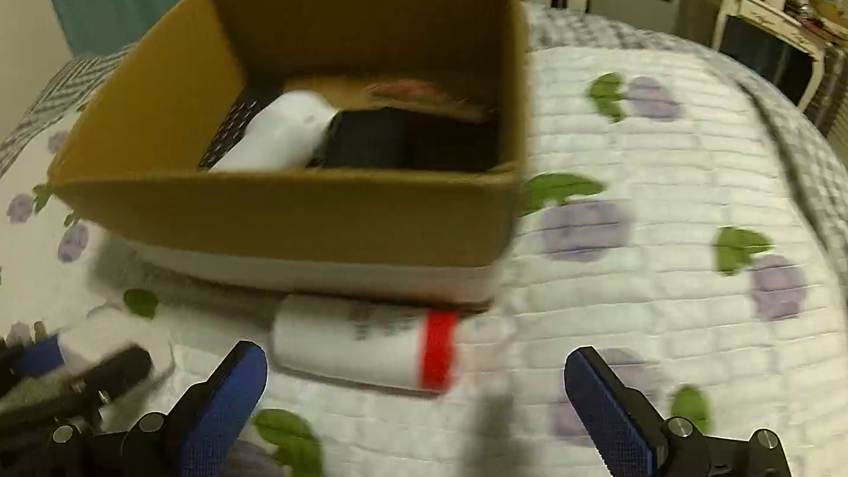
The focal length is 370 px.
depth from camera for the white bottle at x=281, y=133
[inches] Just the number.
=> 7.3
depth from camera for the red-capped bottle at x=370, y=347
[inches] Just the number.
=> 5.4
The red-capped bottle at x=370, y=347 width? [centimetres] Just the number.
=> 3.4
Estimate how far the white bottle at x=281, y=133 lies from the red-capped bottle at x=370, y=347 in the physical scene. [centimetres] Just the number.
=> 12.4
